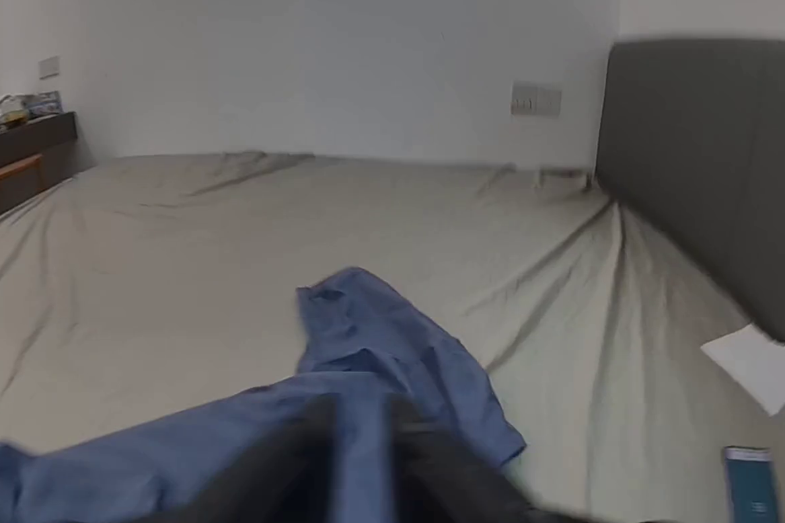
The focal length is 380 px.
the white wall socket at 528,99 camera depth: 1178 millimeters.
